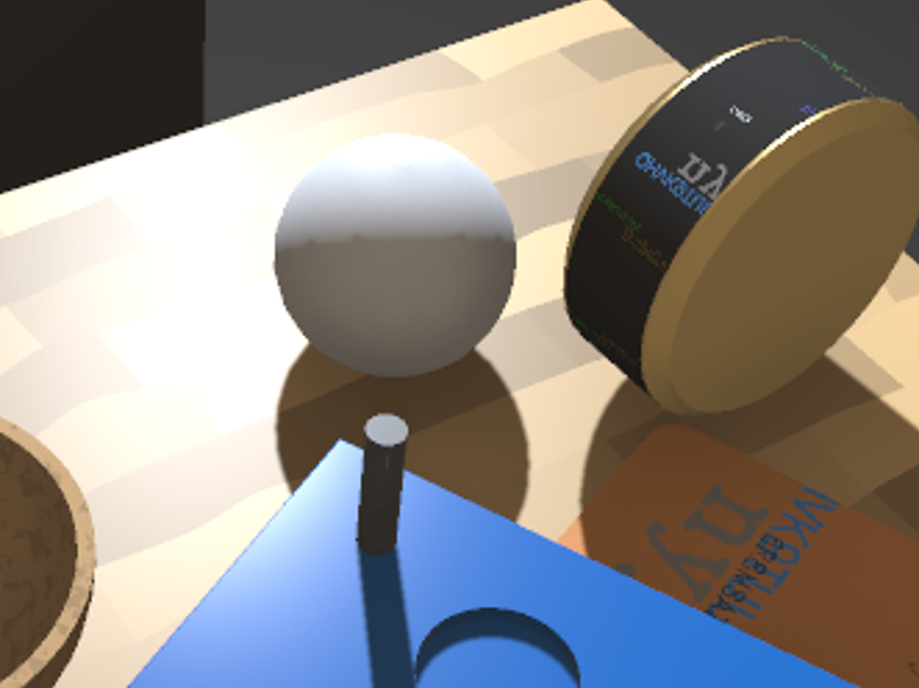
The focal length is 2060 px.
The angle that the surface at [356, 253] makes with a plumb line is 39 deg.
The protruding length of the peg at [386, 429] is 1.3 inches.
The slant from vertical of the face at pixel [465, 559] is 90 deg.
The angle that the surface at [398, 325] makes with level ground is 83 deg.
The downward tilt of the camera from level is 44 deg.
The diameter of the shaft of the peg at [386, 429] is 0.3 inches.
